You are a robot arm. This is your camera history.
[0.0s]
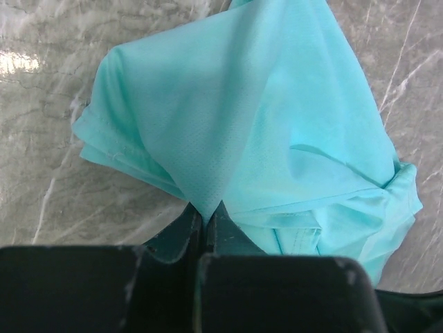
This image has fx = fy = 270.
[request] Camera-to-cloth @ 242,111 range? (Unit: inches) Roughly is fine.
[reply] The cloth @ 242,111 sits about 6 inches away.
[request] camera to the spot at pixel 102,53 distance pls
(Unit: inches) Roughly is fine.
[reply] That's 6 inches.
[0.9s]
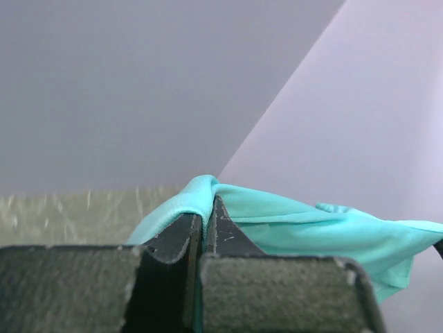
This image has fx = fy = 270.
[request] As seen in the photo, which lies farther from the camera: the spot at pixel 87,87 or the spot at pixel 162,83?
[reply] The spot at pixel 162,83 is further away.
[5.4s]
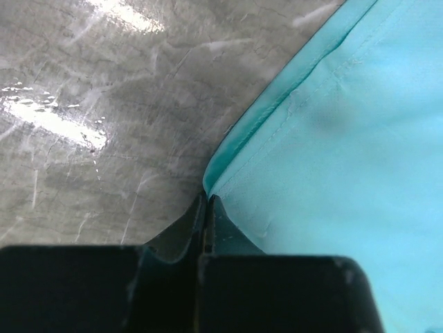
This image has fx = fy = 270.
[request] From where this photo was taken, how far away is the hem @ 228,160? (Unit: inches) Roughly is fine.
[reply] The camera is 6 inches from the hem @ 228,160.
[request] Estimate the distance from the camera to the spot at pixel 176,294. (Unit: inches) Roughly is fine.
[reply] Close to 2 inches.
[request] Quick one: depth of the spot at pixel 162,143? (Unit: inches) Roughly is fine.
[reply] Around 5 inches.
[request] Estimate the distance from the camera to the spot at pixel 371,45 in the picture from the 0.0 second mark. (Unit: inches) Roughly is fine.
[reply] Approximately 11 inches.
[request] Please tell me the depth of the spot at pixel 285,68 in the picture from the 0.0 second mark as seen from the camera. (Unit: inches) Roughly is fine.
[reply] Estimated at 8 inches.
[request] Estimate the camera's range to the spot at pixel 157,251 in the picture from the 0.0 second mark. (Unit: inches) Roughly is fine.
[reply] It's roughly 3 inches from the lens.
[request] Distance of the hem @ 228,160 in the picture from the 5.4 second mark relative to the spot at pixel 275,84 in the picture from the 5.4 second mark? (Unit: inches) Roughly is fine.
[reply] Straight line: 2 inches.
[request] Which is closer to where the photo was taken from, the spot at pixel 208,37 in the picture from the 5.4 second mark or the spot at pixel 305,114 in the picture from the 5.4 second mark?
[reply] The spot at pixel 208,37 in the picture from the 5.4 second mark is closer.
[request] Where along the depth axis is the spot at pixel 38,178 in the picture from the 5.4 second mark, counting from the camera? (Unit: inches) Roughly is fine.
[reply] About 5 inches from the camera.
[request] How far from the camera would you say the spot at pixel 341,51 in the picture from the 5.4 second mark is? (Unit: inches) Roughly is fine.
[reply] Depth: 6 inches.
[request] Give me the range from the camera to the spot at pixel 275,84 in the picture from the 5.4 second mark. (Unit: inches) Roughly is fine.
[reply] Approximately 6 inches.
